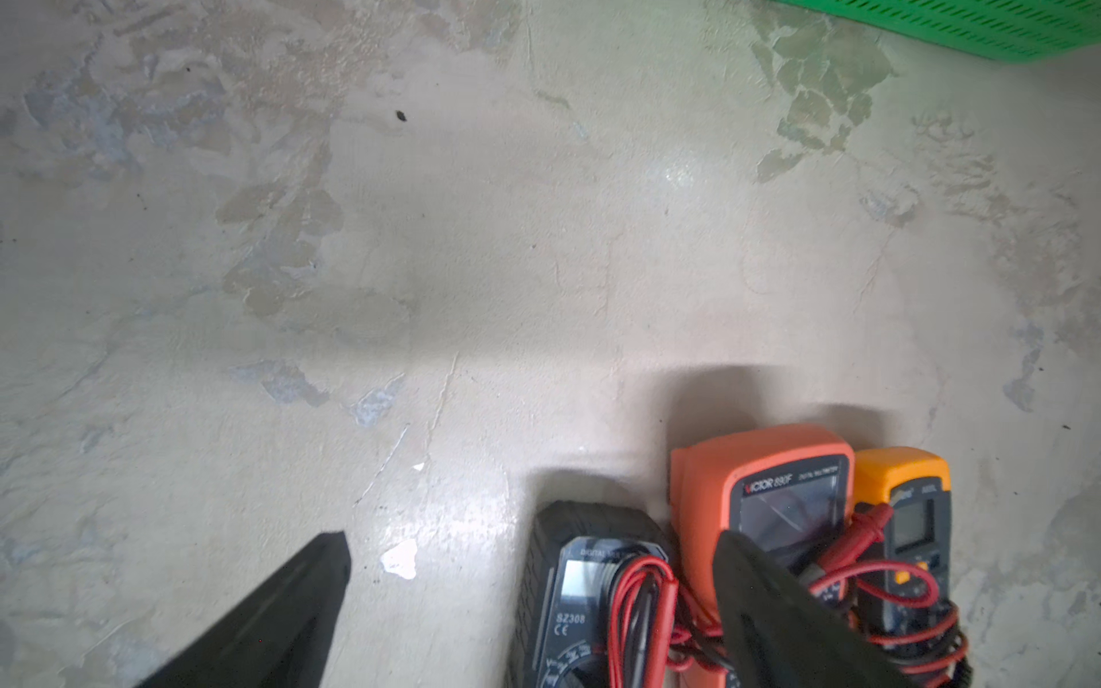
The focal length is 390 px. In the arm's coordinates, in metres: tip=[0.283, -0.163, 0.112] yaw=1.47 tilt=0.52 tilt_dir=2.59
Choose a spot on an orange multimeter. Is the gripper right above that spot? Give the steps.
Orange multimeter: at (766, 483)
Spot straight below the gripper: (489, 446)
Error right in the image ~ 0.114 m
Error up in the image ~ -0.010 m
Image right, in the arm's axes = (cos(yaw), sin(yaw)) = (cos(1.47), sin(1.47)) = (0.101, 0.995)
Image up, in the arm's axes = (-sin(yaw), cos(yaw)) = (-0.995, 0.101)
Move = error right * image right + error up * image up = 0.114 * (0.101, 0.995) + (-0.010) * (-0.995, 0.101) = (0.021, 0.112) m
New position = tip + move = (0.283, -0.163) + (0.021, 0.112) = (0.304, -0.051) m
Distance to move = sqrt(0.021**2 + 0.112**2) = 0.114 m
Lined up (within 0.02 m)? 0.114 >= 0.02, so no
